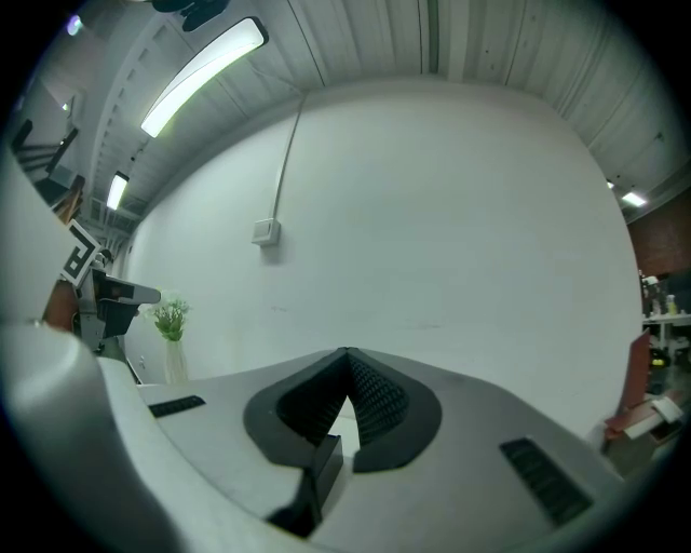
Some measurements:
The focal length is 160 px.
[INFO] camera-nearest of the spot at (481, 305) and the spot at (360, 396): the spot at (360, 396)
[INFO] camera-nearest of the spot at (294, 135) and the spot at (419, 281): the spot at (419, 281)
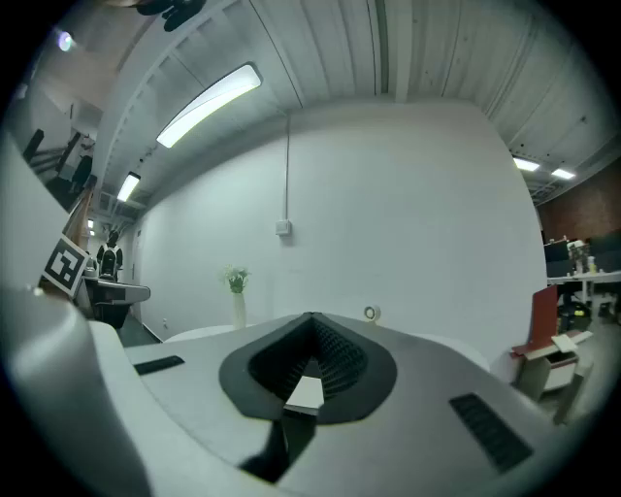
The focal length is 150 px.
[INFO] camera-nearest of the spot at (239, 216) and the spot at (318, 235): the spot at (318, 235)
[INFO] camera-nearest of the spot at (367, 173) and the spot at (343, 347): the spot at (343, 347)
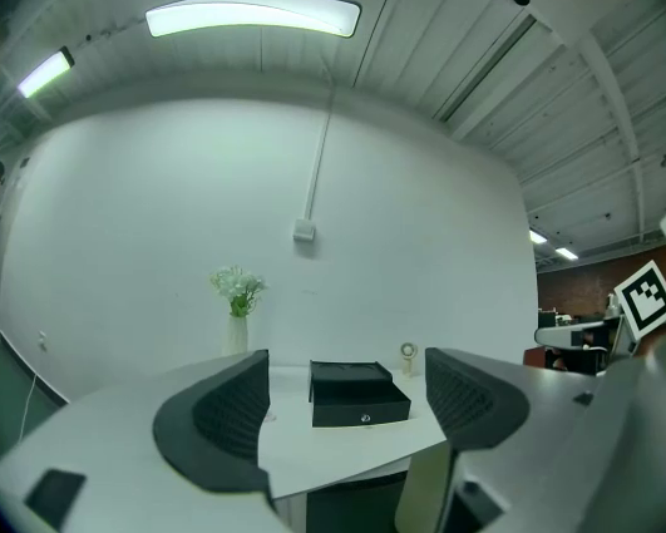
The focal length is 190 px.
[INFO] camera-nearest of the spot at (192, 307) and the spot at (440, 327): the spot at (192, 307)
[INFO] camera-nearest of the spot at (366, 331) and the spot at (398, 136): the spot at (366, 331)
